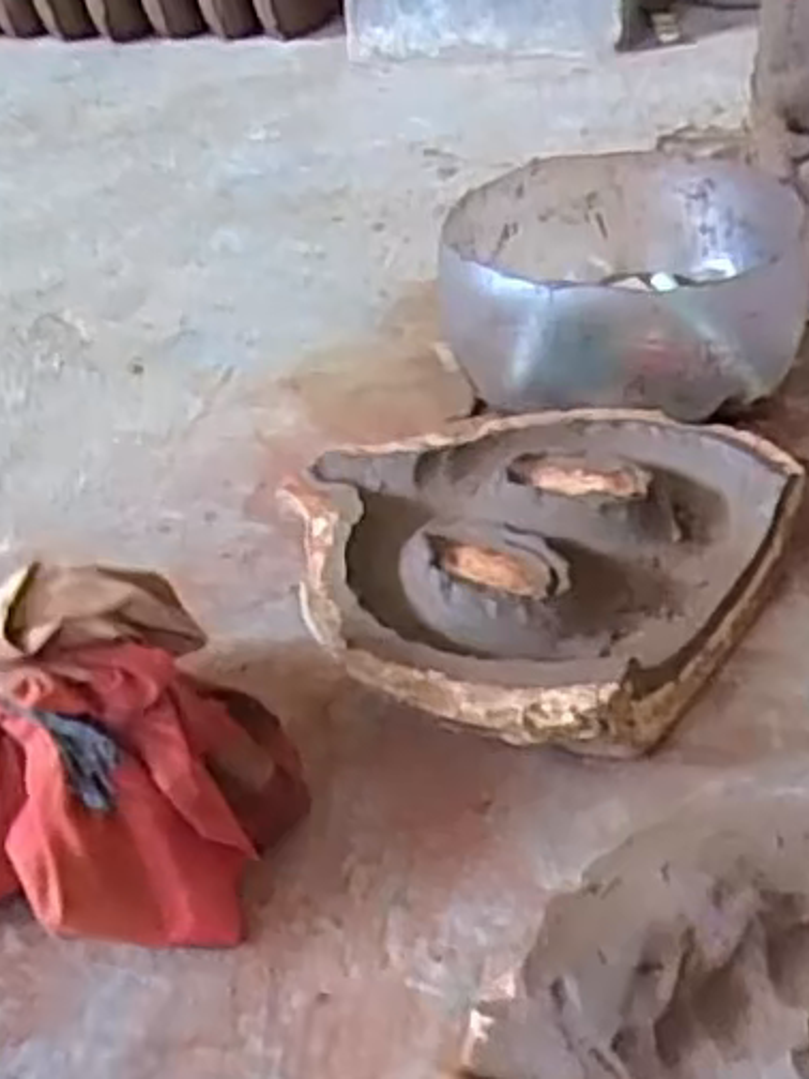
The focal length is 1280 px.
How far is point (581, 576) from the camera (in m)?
0.67
